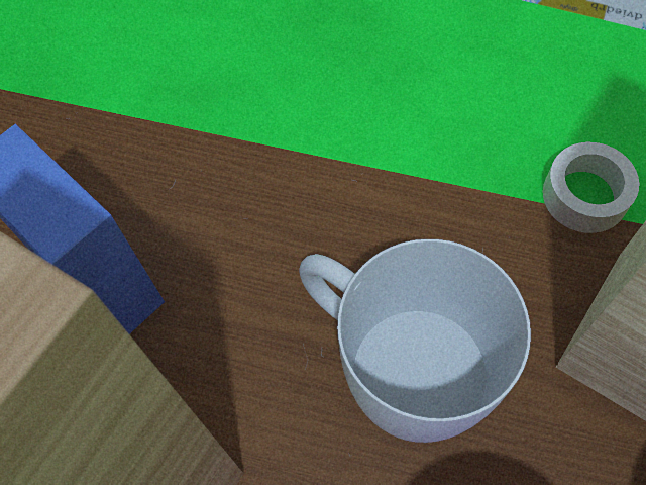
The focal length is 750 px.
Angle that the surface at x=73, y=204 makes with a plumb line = 90°
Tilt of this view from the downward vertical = 26°
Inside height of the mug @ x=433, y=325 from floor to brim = 0.07 m
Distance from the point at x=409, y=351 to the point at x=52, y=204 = 0.19 m
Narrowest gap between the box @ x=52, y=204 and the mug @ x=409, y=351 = 0.08 m
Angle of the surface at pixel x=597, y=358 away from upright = 0°
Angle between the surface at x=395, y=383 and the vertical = 90°
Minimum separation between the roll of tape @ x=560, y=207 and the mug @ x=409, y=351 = 0.08 m
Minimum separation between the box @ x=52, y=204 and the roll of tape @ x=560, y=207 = 0.22 m
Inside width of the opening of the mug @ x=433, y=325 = 0.08 m
